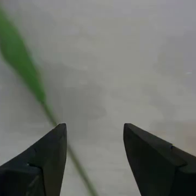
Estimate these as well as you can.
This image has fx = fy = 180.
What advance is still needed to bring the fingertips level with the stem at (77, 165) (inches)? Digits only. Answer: 2.3
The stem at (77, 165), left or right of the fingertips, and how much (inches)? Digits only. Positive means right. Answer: -0.5
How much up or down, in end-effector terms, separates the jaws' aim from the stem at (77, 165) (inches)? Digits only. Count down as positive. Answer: +3.0
